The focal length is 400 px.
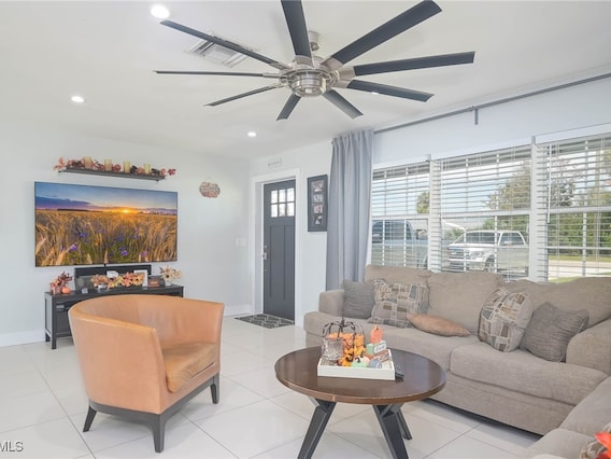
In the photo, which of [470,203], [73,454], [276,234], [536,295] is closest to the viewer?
[73,454]

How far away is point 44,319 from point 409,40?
4.89 metres

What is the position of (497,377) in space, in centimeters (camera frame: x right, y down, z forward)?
(124, 95, 261)

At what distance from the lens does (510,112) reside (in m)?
3.57

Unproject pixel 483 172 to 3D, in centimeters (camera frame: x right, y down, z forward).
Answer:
(166, -53, 378)

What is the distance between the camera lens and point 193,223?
233 inches

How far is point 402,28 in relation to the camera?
1801mm

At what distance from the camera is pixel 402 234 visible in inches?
175

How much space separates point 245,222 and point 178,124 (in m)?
2.41

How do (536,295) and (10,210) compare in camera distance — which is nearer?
(536,295)

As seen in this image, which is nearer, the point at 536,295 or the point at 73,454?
the point at 73,454

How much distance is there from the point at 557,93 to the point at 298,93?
2.29 m

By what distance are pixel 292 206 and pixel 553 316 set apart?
12.6ft

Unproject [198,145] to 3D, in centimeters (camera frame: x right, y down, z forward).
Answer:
(-151, -117, 554)

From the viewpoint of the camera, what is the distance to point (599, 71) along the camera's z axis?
3081 millimetres

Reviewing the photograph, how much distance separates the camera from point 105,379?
7.75 ft

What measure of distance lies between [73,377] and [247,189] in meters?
3.88

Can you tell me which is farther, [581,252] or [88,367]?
[581,252]

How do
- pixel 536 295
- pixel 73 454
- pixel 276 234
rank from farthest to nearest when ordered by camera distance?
pixel 276 234 > pixel 536 295 > pixel 73 454

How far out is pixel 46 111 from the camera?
4003 millimetres

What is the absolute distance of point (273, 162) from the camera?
20.1 feet

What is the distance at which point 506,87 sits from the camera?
344 centimetres

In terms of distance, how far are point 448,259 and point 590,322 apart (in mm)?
1412
